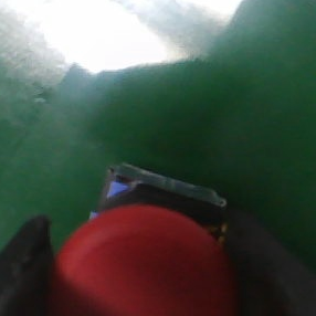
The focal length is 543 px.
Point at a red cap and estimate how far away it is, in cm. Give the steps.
Pixel: (143, 293)
Endpoints: (50, 295), (235, 295)
Size in the image = 235 − 50 = 185 px
True size ≈ 3.2 cm
Distance = focal length × true size / size in the image = 543 × 3.2 / 185 = 9.4 cm
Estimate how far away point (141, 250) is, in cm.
9.1
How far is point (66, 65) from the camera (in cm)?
18.4
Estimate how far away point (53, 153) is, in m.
0.19
